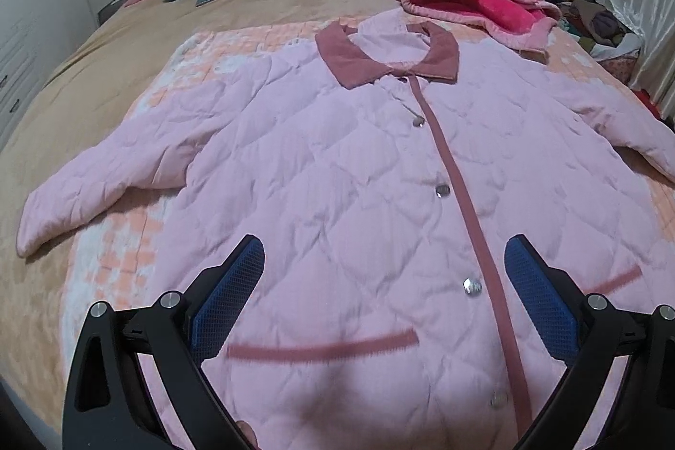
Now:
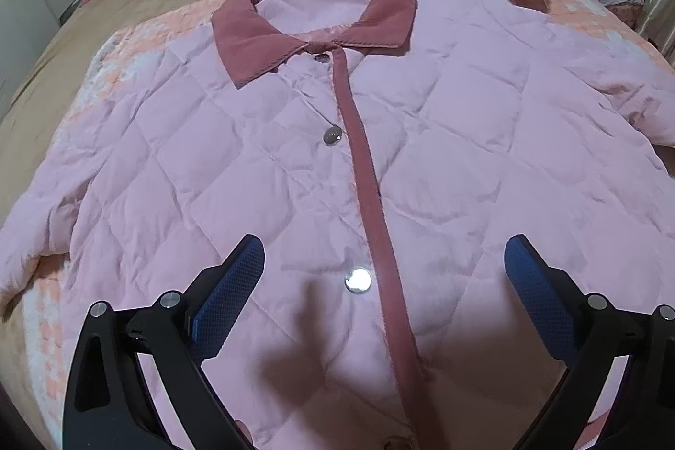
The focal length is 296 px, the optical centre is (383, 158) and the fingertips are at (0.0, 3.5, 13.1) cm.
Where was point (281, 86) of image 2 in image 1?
[381, 91]
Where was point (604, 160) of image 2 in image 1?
[576, 150]
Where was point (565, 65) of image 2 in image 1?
[554, 96]
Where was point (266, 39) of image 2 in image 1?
[365, 62]
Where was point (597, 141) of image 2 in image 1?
[572, 139]
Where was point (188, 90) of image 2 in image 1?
[305, 85]
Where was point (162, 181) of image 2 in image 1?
[295, 136]
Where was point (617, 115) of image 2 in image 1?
[586, 126]
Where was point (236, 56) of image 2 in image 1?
[343, 69]
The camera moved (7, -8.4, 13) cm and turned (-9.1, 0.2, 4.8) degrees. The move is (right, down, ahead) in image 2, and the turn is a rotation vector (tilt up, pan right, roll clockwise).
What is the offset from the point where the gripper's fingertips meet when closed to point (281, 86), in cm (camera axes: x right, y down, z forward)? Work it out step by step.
Match in image 1: (381, 91)
Lens distortion: too large to triangulate
Estimated depth ≈ 23.2 cm
Right of the camera ≈ -8.5 cm
Down from the camera ≈ -6.0 cm
Offset = (right, down, depth) - fingertips = (-8.5, -6.0, 23.2) - (0.0, 3.5, 13.1) = (-8.5, -9.5, 10.1) cm
Between the fingers? no
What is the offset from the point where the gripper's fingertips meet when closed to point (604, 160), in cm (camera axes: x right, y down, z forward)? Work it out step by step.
Match in image 1: (576, 150)
Lens distortion: too large to triangulate
Estimated depth ≈ 17.7 cm
Right of the camera ≈ 16.7 cm
Down from the camera ≈ 0.2 cm
Offset = (right, down, depth) - fingertips = (16.7, 0.2, 17.7) - (0.0, 3.5, 13.1) = (16.7, -3.3, 4.6) cm
Between the fingers? no
